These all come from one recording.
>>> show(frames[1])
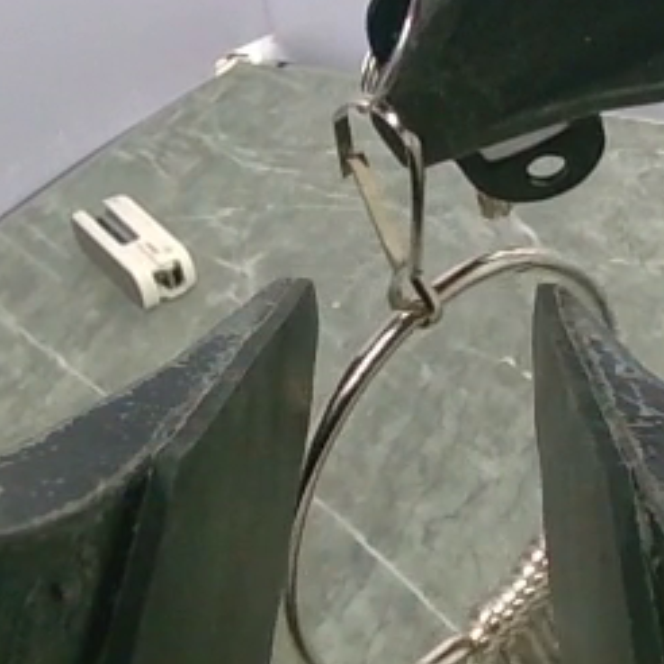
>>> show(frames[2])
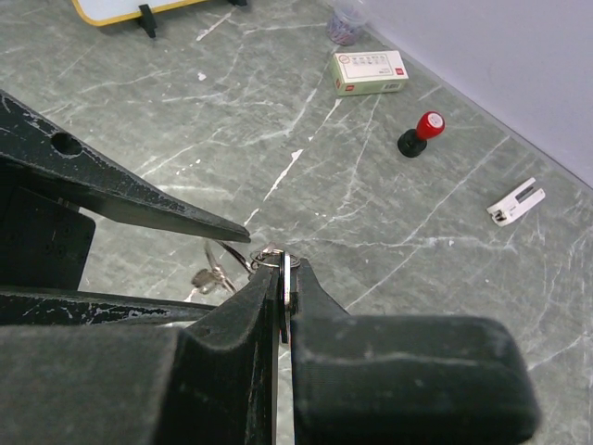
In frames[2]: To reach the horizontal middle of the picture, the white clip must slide left.
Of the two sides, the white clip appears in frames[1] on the left.
